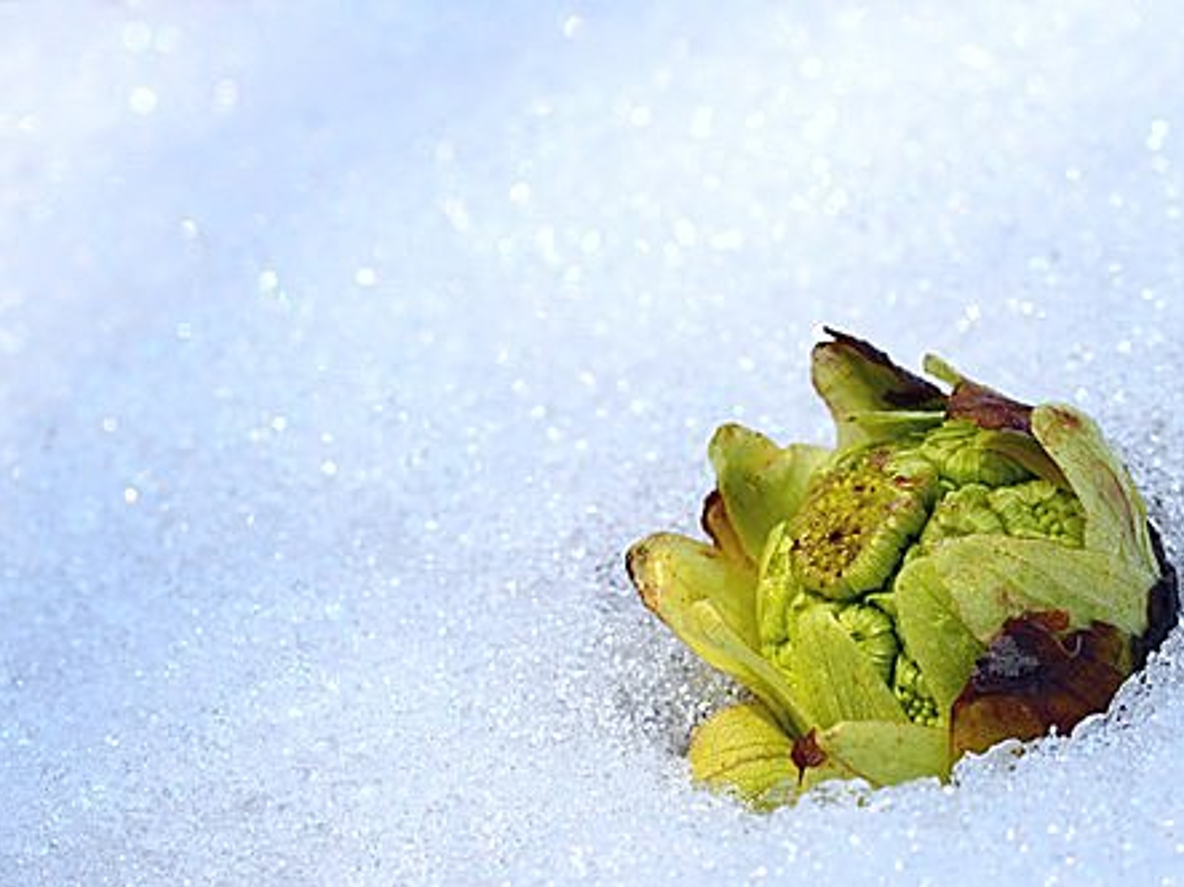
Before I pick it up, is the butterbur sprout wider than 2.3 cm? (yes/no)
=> Yes.
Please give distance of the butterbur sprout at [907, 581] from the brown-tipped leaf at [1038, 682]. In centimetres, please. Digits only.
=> 1.4
